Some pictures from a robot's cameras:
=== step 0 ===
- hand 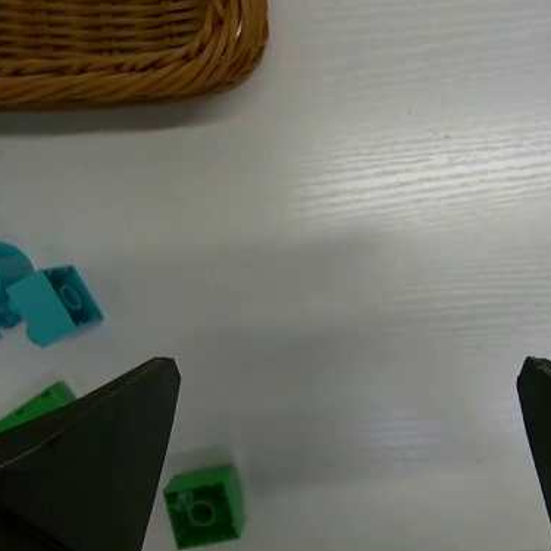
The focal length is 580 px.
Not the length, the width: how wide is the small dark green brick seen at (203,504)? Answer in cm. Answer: 3.6 centimeters
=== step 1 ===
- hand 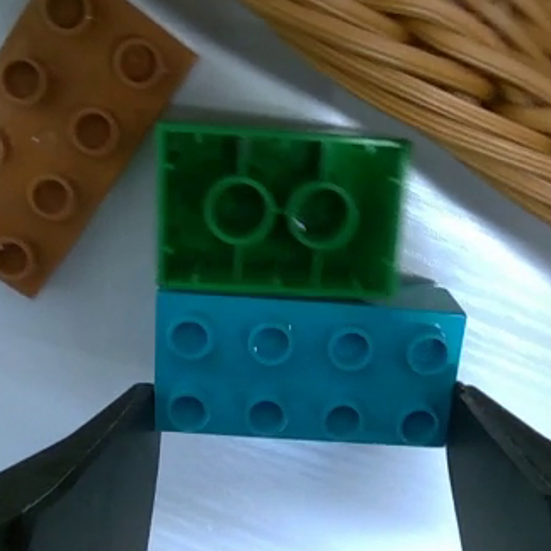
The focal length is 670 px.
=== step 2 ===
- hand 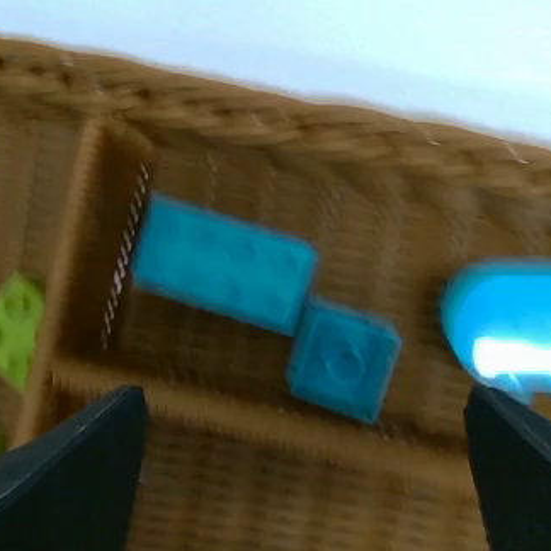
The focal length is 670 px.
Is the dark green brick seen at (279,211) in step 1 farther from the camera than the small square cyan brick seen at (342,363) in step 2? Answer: no
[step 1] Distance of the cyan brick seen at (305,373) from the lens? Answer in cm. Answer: 13.7 centimeters
